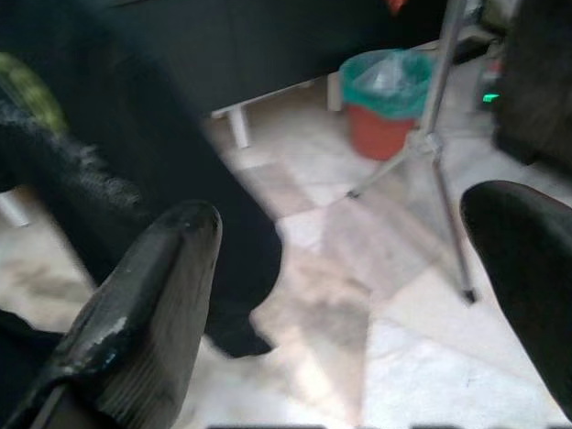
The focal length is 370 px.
<question>How far are pixel (335, 366) and pixel (399, 282) from each other (centimetres)? Roughly is fine. Return JSON.</question>
<answer>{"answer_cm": 25}</answer>
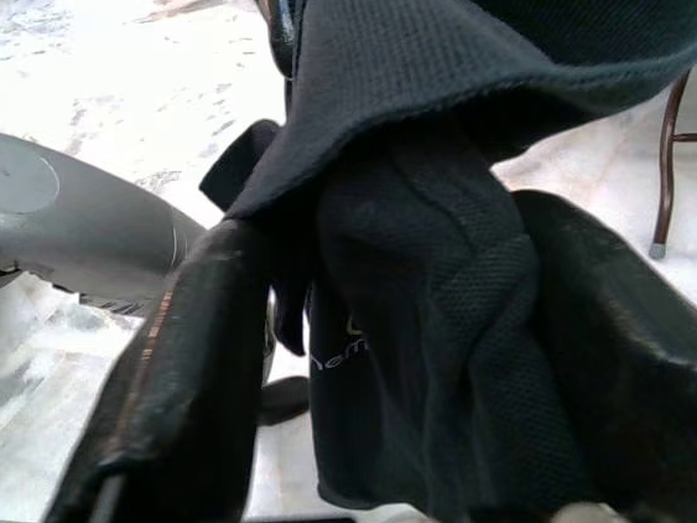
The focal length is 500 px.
<question>How far are pixel (489, 391) and pixel (185, 341) from each other (centimetres)? Roughly is fine. Return JSON.</question>
<answer>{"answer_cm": 4}</answer>
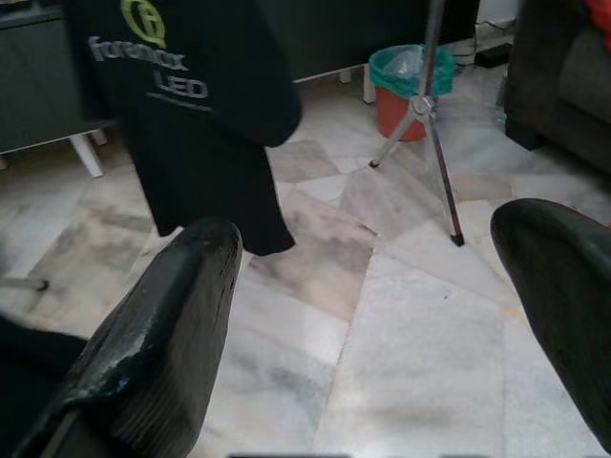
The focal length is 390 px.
<question>How far are pixel (431, 366) and pixel (317, 349) from each other (centimetres)? Roughly is fine. Return JSON.</question>
<answer>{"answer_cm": 24}</answer>
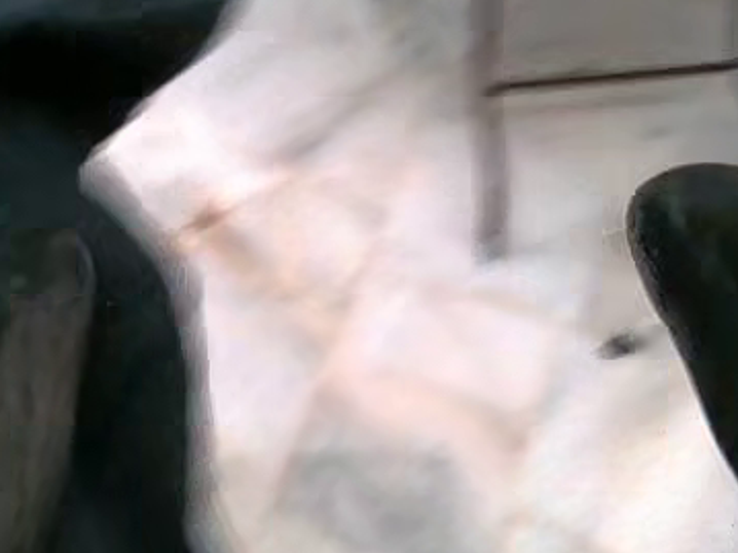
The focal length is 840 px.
<question>How far are pixel (681, 255) and pixel (257, 257) from each other (centimetres)? Roughly is fine. Return JSON.</question>
<answer>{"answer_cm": 99}</answer>
